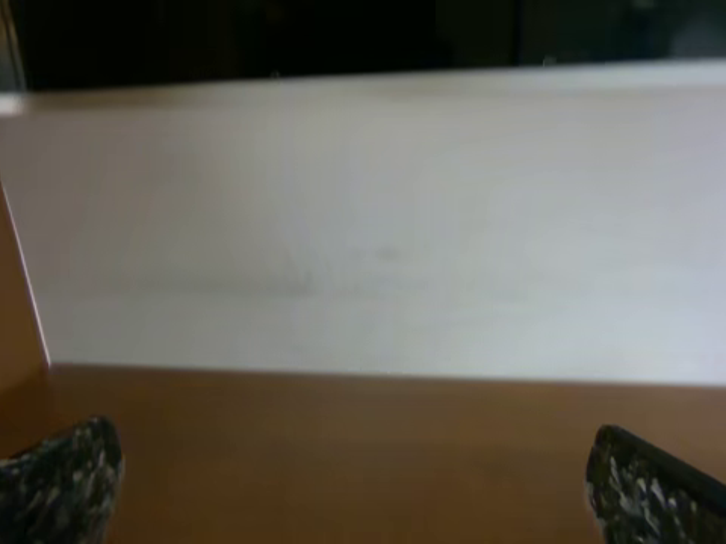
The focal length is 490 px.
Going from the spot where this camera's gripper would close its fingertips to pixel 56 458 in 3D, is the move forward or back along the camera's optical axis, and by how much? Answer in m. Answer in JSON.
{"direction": "back", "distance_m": 0.021}

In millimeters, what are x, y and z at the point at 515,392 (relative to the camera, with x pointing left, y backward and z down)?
(-192, -618, 152)

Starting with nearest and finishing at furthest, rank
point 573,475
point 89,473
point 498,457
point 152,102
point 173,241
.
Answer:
1. point 89,473
2. point 573,475
3. point 498,457
4. point 152,102
5. point 173,241

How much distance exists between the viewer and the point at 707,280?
1.932 feet

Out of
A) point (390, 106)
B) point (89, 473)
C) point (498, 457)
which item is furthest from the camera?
point (390, 106)

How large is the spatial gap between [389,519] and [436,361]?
0.271 meters

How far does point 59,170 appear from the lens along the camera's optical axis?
2.150ft

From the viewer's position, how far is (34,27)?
674mm

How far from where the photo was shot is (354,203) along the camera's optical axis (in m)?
0.618

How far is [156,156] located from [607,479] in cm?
65.5

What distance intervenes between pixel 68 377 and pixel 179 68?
0.459m

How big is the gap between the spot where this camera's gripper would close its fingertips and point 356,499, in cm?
39.0

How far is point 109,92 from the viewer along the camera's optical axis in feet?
2.121

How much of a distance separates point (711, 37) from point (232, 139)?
58.6 centimetres

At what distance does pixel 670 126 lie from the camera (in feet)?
1.800

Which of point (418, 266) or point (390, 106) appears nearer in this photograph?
point (390, 106)

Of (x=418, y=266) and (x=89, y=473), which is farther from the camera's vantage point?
(x=418, y=266)

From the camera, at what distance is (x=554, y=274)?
610mm

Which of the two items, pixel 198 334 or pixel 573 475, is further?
pixel 198 334

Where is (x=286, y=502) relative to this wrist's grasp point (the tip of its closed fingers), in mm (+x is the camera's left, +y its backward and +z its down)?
(68, -348, 175)

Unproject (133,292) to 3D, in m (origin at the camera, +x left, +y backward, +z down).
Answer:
(0.324, -0.692, 0.029)

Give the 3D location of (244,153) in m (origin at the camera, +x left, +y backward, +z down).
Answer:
(0.149, -0.618, -0.149)

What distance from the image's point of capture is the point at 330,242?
2.086 ft

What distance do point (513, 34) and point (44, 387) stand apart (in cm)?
77.0

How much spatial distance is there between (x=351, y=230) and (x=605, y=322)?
34.3 centimetres

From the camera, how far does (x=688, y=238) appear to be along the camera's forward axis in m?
0.578

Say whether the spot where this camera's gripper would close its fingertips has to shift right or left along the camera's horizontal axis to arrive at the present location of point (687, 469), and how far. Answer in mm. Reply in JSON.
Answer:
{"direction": "right", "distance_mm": 51}
